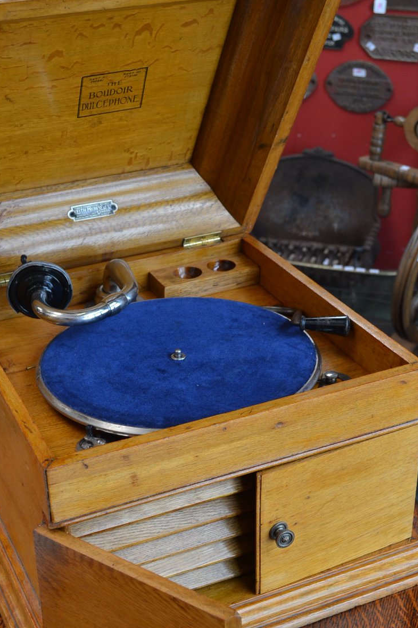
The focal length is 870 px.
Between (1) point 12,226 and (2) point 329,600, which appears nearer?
(2) point 329,600

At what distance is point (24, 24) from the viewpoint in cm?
136

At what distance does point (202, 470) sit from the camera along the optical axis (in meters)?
1.13

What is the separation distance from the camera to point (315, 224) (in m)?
4.30

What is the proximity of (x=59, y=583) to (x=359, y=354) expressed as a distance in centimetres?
63

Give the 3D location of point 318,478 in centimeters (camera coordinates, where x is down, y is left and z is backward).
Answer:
(23, -15, -121)

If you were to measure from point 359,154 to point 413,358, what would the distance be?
3234mm

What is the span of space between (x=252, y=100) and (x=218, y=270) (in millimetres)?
332

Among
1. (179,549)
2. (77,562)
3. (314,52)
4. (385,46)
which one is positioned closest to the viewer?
(77,562)

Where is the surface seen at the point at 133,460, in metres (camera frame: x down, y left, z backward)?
(0.18, 0.09, -1.08)

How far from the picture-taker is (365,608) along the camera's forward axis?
4.23 feet

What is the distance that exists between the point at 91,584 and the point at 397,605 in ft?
1.74

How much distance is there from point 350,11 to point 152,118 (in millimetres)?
2768

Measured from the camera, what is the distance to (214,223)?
1738 mm

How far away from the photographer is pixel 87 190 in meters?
1.67

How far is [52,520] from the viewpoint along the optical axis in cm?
105

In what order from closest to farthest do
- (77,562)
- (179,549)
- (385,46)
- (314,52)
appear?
(77,562) < (179,549) < (314,52) < (385,46)

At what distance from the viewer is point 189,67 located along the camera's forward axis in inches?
63.7

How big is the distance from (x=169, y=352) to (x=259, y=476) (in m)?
0.31

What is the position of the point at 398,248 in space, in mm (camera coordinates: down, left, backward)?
(-333, -970, -4464)

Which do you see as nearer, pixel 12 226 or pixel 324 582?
pixel 324 582

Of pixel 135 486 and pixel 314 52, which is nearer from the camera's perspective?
pixel 135 486

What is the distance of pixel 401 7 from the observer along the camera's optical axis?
13.2 ft
